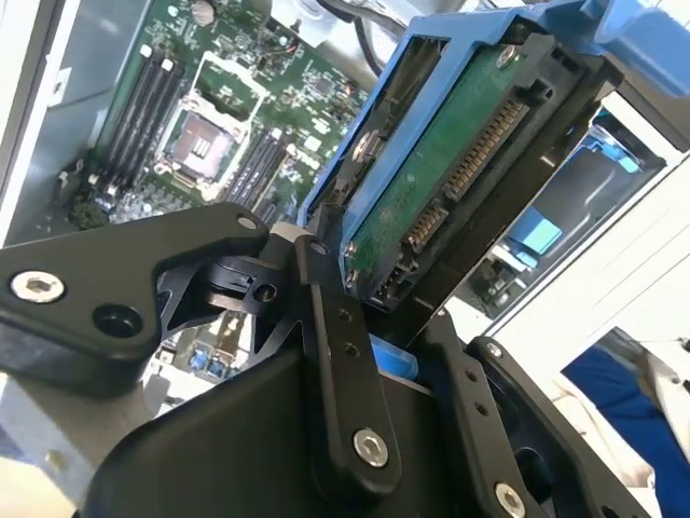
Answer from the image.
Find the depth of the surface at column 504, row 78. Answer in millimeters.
92 mm

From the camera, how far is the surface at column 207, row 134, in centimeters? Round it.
44 cm

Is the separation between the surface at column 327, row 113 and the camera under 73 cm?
Yes

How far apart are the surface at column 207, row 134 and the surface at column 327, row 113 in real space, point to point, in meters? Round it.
0.13 m

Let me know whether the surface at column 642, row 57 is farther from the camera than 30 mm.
Yes

